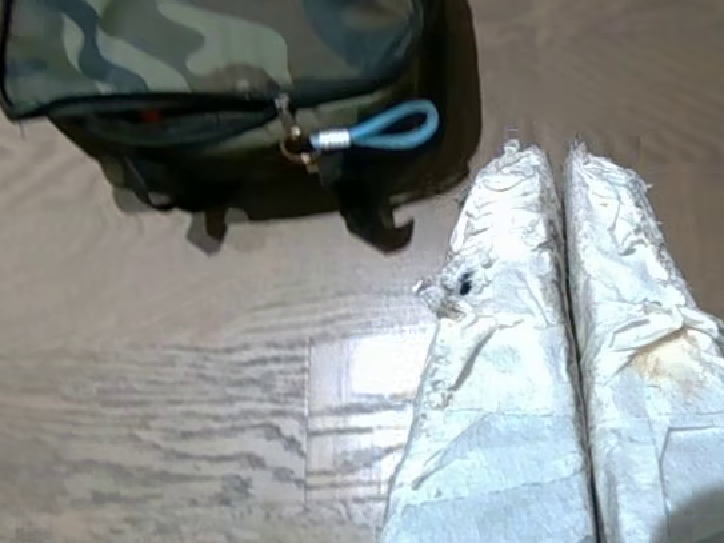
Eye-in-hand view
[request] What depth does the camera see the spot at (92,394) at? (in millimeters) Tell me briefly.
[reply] Along the camera's viewing axis, the spot at (92,394) is 746 millimeters out.
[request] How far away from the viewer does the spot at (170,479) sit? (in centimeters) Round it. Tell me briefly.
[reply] In this image, the depth of the spot at (170,479) is roughly 71 centimeters.
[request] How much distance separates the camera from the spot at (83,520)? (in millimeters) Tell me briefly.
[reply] Looking through the camera, the spot at (83,520) is about 715 millimeters away.
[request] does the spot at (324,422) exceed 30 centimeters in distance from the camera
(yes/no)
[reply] yes
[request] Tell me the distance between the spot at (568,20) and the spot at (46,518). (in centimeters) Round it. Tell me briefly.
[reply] Going straight from the spot at (568,20) to the spot at (46,518) covers 60 centimeters.
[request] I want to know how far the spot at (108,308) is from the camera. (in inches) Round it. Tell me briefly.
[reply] In this image, the depth of the spot at (108,308) is roughly 30 inches.
